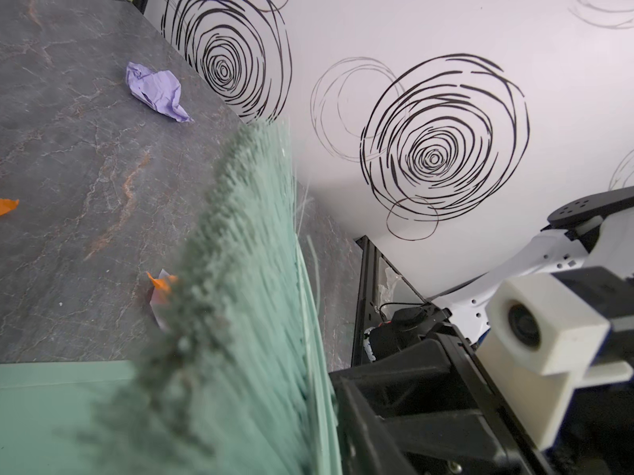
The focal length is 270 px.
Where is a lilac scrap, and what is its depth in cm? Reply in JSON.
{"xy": [156, 88], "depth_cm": 41.0}
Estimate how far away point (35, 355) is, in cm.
20.8
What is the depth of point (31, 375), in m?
0.201
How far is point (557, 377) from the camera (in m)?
0.116
